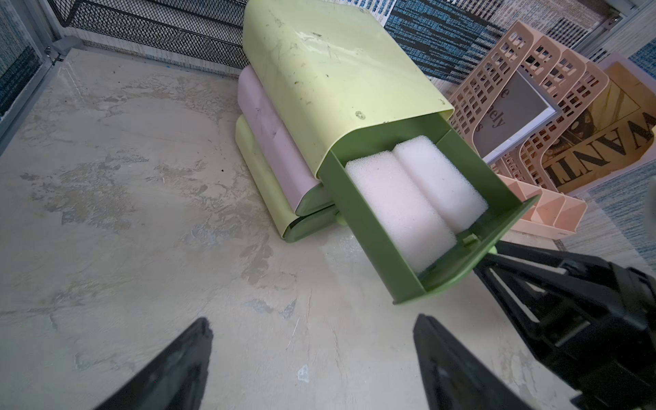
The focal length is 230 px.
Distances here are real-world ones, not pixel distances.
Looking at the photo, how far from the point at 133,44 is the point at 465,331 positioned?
782 millimetres

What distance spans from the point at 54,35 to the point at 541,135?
111.3cm

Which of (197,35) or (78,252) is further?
(197,35)

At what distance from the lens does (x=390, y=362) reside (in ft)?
1.062

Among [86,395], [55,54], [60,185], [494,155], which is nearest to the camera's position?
[86,395]

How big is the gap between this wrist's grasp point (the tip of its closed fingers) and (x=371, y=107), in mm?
177

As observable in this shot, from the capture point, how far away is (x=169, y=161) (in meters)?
0.366

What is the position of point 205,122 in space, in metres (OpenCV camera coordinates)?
(-0.210, -0.135, 0.431)

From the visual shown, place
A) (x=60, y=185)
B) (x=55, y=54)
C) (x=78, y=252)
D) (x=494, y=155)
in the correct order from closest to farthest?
1. (x=78, y=252)
2. (x=60, y=185)
3. (x=55, y=54)
4. (x=494, y=155)

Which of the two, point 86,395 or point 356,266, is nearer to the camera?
point 86,395

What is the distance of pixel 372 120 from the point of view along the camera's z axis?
197mm

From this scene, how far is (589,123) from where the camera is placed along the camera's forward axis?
1.820ft

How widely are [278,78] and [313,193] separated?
0.116m

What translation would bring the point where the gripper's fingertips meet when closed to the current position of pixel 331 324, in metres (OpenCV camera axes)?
(0.020, 0.114, 0.227)

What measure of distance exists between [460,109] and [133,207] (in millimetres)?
736

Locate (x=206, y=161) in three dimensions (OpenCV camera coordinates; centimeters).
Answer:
(-18.7, -6.0, 39.0)

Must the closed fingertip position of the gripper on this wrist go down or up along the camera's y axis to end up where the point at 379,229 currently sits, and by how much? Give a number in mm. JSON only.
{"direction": "up", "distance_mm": 28}

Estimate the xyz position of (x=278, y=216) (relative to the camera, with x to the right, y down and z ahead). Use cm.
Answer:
(-5.5, 2.3, 33.1)

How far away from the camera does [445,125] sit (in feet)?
0.968

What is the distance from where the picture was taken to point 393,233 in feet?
0.723

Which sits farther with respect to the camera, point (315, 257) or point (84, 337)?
point (315, 257)

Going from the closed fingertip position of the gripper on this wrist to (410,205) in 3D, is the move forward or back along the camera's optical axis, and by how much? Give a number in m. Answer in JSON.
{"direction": "forward", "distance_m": 0.148}

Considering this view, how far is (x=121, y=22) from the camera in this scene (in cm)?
42.0

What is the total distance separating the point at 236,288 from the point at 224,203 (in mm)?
126

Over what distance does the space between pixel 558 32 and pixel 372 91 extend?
714 mm

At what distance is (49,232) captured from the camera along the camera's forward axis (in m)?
0.271

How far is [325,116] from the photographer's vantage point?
0.646ft
